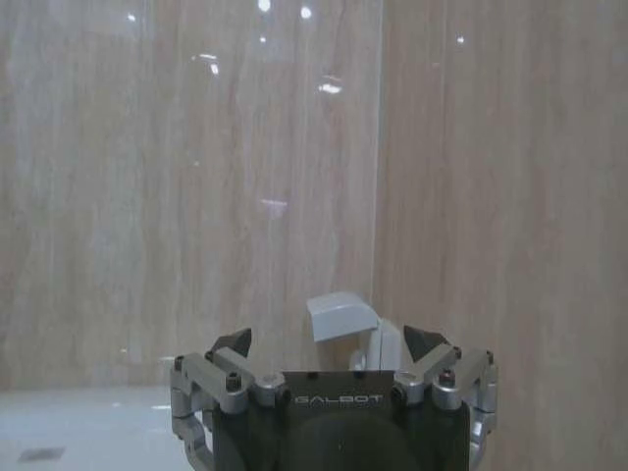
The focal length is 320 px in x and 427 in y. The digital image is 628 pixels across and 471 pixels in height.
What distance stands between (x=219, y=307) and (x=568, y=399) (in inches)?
20.80

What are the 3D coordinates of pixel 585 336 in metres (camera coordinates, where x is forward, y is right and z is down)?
(0.237, 0.196, 0.052)

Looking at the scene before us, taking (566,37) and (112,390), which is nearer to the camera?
(566,37)

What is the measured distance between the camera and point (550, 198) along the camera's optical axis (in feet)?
0.881

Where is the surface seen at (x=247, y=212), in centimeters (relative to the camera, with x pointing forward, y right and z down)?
(62.4, -14.2, -4.5)

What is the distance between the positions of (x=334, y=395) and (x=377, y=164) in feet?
1.878

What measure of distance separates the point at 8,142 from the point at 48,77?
0.111 m

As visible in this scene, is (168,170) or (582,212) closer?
(582,212)

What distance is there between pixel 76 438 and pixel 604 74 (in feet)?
1.807

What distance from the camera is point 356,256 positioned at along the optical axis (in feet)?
2.110

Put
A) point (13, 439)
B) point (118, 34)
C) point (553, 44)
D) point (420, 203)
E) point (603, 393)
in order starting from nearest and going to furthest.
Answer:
1. point (603, 393)
2. point (553, 44)
3. point (13, 439)
4. point (420, 203)
5. point (118, 34)

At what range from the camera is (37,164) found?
0.568 meters

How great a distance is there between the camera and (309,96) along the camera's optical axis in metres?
0.649

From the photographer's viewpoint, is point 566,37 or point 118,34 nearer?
point 566,37

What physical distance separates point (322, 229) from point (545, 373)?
42.6 centimetres

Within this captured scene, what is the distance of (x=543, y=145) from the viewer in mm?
276

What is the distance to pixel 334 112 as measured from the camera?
0.654 m

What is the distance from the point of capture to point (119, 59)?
1.952ft

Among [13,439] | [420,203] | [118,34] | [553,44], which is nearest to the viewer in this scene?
[553,44]

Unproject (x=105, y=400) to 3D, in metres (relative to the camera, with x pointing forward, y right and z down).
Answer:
(0.442, -0.301, 0.165)

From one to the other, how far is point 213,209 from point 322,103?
0.270 metres

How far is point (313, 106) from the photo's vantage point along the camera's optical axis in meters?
0.649

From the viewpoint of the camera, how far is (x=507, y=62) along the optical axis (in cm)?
32.0
